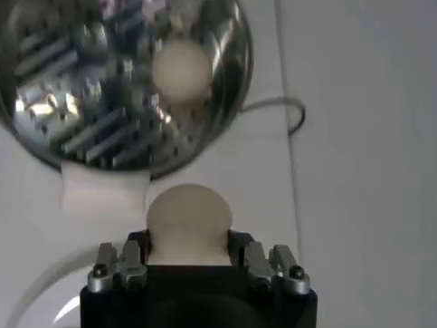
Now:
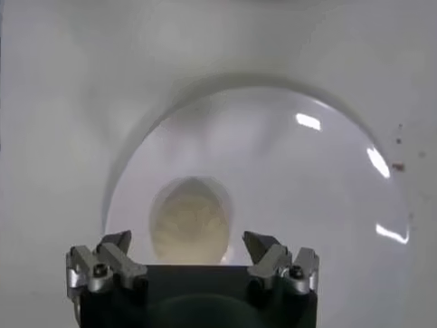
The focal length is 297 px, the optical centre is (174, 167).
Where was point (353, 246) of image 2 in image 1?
out of view
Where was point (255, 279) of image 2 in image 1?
on the gripper
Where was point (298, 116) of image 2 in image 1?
hidden
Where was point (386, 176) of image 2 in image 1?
out of view
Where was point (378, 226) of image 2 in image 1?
out of view
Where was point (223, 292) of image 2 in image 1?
on the gripper
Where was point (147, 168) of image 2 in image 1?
out of view
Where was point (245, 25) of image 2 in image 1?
[114, 246]
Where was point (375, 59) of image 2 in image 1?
hidden
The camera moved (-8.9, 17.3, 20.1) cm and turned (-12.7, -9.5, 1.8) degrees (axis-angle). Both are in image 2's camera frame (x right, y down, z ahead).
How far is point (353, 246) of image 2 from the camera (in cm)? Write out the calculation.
Same point in image 1: out of view, so can't triangulate
Depth by eye: about 31.2 cm
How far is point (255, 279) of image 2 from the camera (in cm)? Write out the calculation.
Same point in image 1: it moves with the camera, so can't triangulate
Depth by eye: about 15.2 cm
